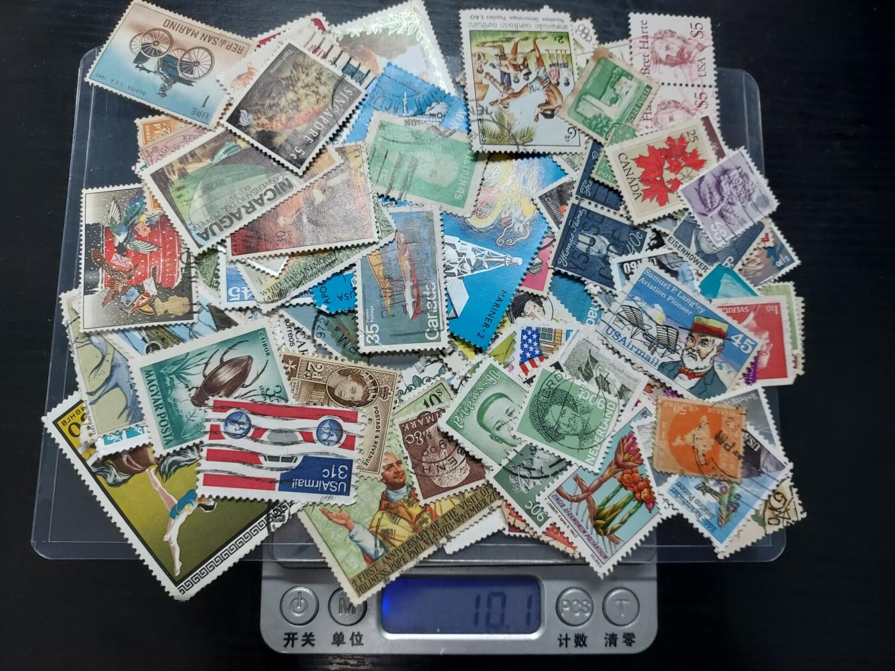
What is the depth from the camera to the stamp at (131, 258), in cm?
16.9
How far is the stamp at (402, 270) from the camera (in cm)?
16.7
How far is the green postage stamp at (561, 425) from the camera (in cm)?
16.3
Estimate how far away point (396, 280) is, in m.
0.167
